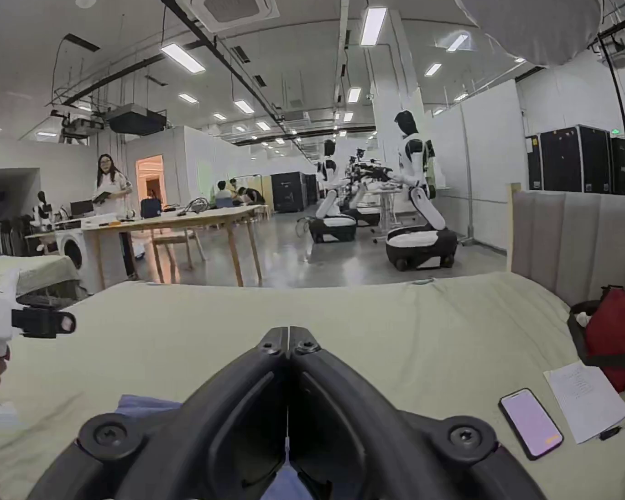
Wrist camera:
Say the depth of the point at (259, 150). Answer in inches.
315.3 inches
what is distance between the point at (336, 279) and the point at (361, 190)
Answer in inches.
111.8 inches
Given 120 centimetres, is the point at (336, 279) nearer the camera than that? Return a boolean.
false
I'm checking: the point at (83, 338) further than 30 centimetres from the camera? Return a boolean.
true
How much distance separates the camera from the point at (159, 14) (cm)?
310.0 centimetres
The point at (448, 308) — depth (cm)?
77.0 centimetres
